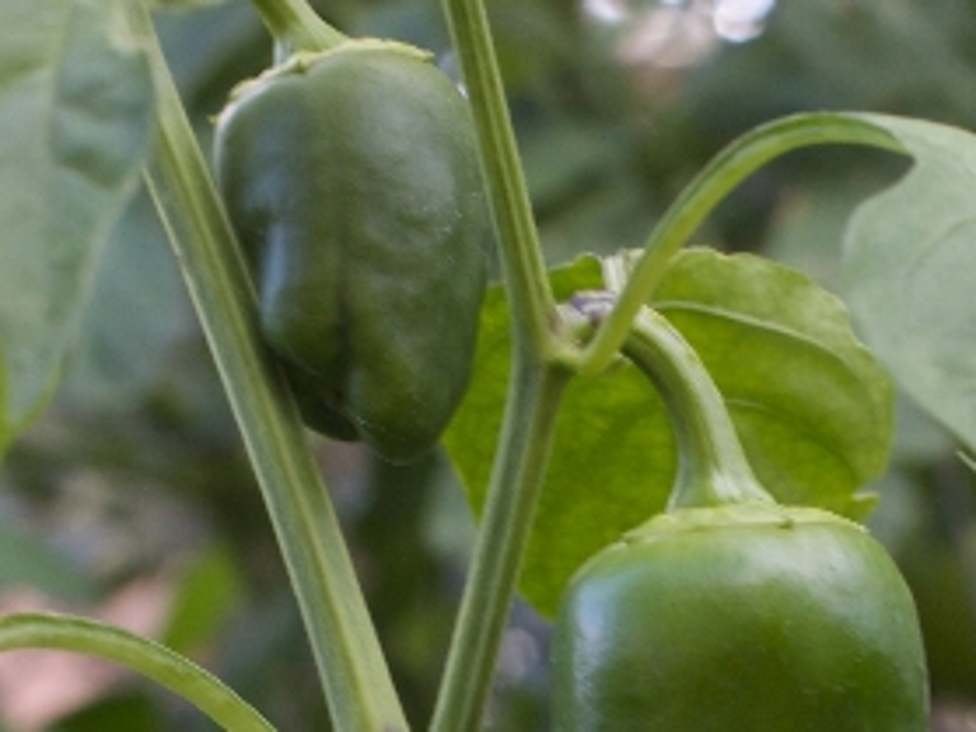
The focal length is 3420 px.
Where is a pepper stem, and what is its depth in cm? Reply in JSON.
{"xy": [694, 418], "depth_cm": 34.5}
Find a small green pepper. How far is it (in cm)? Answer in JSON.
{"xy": [362, 236], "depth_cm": 32.7}
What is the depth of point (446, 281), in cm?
33.5
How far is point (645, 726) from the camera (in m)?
0.32
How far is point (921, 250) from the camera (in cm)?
30.1
